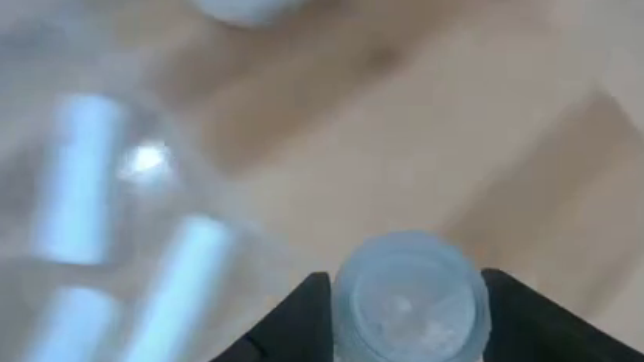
Can you tell if the small glassy vial at (x=410, y=330) is more than 0.2 m away from the camera?
A. Yes B. No
B.
What's the distance from my viewpoint to the spot at pixel (x=548, y=246)?
A. 2.25 m B. 0.60 m C. 1.16 m D. 0.31 m
D.
What is the depth value of the spot at pixel (x=169, y=294)?
A. 0.42 m B. 0.25 m C. 0.71 m D. 1.20 m
B.
I'm checking: the spot at pixel (x=110, y=275) further than 0.5 m from the camera?
A. No B. Yes
A.
